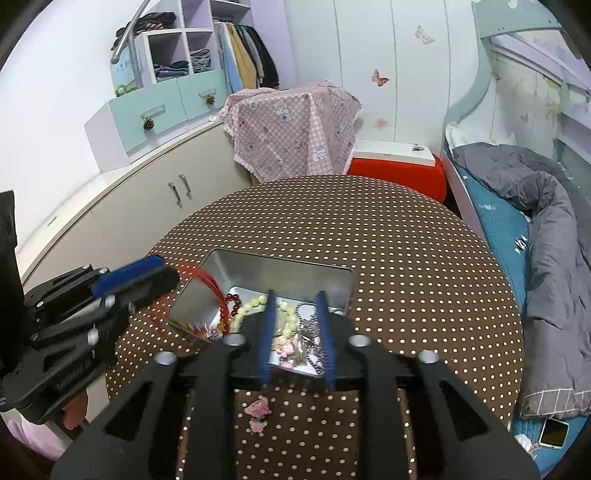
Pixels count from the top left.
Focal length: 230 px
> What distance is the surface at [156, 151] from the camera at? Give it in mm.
733 mm or so.
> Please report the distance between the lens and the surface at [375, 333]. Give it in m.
0.199 m or so.
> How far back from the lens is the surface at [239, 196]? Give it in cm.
Close to 43.5 cm.
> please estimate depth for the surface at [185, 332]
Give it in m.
Maybe 0.160 m.
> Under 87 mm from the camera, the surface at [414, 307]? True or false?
false
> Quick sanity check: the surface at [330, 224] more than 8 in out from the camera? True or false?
true
